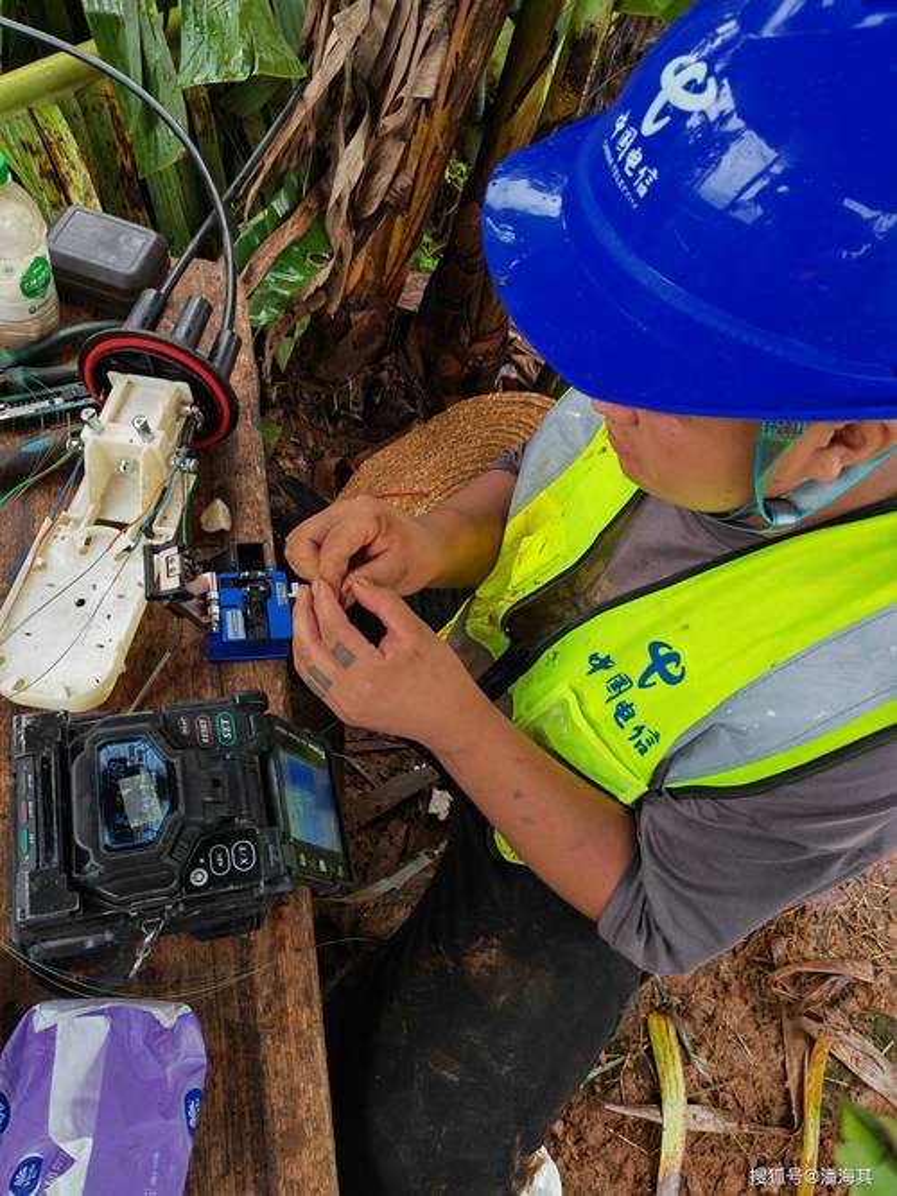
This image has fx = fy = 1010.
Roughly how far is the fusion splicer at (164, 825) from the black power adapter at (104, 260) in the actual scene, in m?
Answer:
0.536
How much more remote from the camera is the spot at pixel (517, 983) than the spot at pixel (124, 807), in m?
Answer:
0.238
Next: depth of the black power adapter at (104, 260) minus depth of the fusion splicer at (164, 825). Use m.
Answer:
0.249
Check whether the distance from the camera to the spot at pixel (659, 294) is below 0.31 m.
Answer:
no
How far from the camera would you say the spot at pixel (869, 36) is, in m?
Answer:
0.527
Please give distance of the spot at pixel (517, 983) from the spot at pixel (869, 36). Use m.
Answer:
0.763
